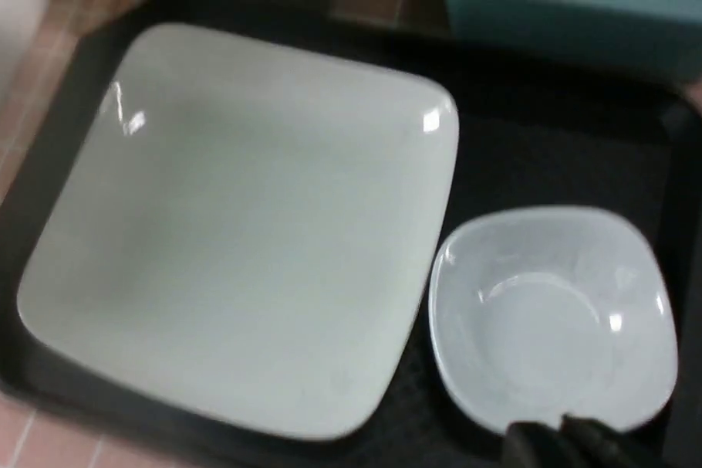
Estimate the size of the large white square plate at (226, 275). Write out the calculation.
Real size ≈ 25.1 cm
Opposite edges: (183, 407), (298, 50)
Size in pixels = √((298 − 183)² + (407 − 50)²) = 375 px
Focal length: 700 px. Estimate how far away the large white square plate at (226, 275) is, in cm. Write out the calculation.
Distance from the camera = focal length × real size ÷ size in pixels = 700 × 25.1 ÷ 375 = 46.9 cm
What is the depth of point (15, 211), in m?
0.46
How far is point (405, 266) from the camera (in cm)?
43.2
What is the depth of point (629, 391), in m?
0.39
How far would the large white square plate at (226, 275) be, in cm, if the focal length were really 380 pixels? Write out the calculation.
Distance from the camera = focal length × real size ÷ size in pixels = 380 × 25.1 ÷ 375 = 25.4 cm
